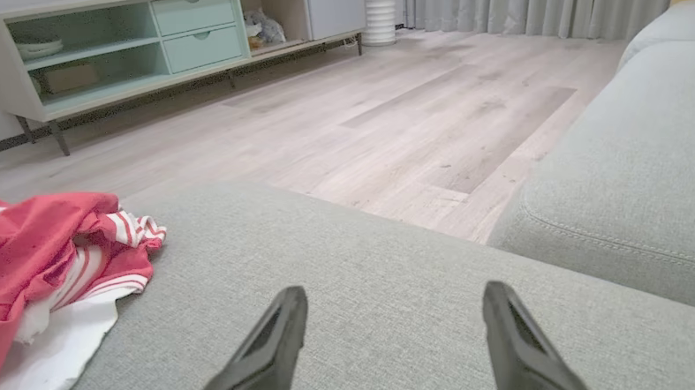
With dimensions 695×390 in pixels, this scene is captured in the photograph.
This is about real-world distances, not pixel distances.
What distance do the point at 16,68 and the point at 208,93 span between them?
90.4 centimetres

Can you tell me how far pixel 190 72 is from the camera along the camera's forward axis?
2153mm

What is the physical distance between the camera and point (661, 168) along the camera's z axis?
19.08 inches

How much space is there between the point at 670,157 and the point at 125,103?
2.381 meters

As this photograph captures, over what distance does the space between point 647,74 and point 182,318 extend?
0.974 meters

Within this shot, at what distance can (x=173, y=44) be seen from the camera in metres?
2.069

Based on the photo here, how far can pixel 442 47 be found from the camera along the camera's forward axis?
123.70 inches

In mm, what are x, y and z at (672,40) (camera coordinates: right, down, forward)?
(975, -470, 1292)

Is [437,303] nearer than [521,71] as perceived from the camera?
Yes

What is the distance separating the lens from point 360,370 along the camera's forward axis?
0.245m

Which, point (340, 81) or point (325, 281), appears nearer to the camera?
point (325, 281)

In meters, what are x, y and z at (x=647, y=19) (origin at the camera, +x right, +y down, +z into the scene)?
(1.963, -1.153, 2.852)

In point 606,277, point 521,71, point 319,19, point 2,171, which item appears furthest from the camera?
point 319,19

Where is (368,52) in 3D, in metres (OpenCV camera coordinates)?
(0.153, -0.954, 3.148)

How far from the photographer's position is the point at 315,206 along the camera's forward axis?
0.462m

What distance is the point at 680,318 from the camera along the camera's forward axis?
0.259 meters

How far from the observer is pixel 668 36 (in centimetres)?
131.9

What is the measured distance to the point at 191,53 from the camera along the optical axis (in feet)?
7.022

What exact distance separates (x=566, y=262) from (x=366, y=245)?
229mm

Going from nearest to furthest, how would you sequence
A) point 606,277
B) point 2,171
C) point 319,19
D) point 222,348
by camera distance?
point 222,348 → point 606,277 → point 2,171 → point 319,19

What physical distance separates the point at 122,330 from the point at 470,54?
2905 millimetres

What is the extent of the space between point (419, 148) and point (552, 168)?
1.009m

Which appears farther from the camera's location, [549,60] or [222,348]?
[549,60]
